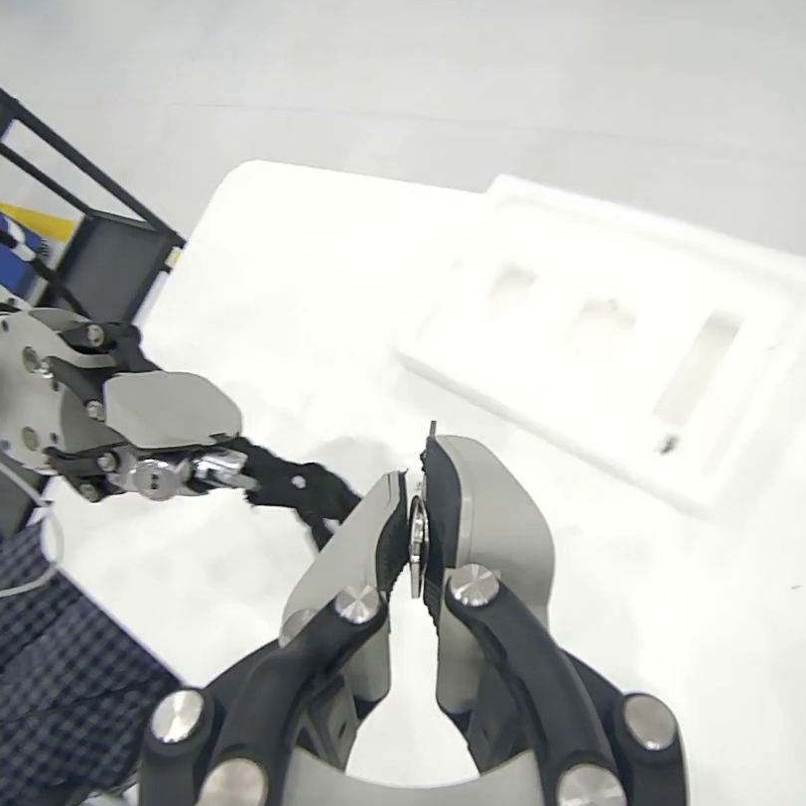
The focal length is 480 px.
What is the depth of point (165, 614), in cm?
51.4
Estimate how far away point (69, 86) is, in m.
2.086
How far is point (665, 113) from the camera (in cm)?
108.3
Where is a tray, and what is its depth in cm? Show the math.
Pixel: (654, 255)
Endpoints: (468, 242), (774, 403)
Size in pixels = √((774 − 468)² + (403 − 242)²) = 346 px
Real size ≈ 29.7 cm
Depth = focal length × real size / size in pixels = 480 × 29.7 / 346 = 41.2 cm
